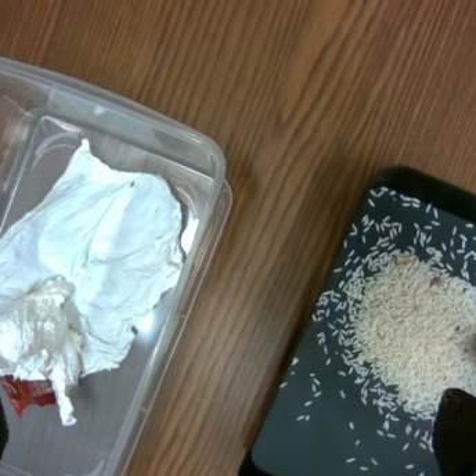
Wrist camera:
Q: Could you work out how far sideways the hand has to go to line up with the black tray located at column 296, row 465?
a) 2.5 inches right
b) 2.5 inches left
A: a
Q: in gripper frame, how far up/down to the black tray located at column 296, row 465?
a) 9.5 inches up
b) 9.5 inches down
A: b
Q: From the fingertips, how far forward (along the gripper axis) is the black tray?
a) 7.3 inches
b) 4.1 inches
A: a
